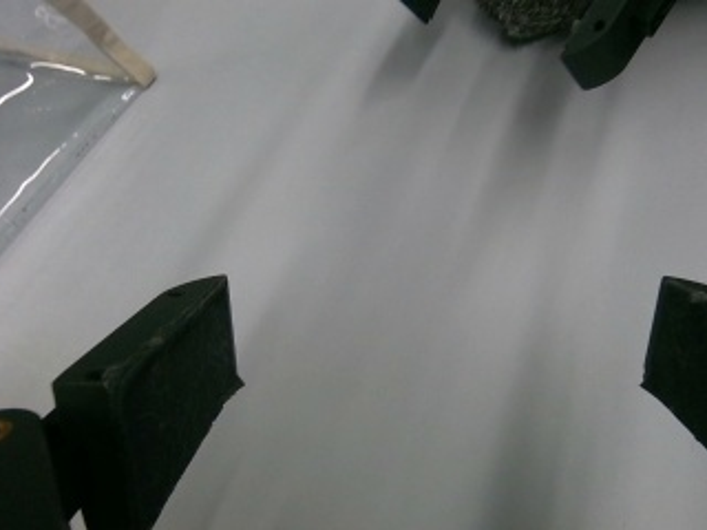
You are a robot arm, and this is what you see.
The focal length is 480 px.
The camera is separated from the surface at (555, 224) by 18 centimeters.
Judging by eye, the surface at (641, 138) is 19 centimeters from the camera.
The distance from the camera to the surface at (496, 330) comes out to 16 centimeters.
The surface at (40, 80) has a depth from the camera of 26 centimeters.
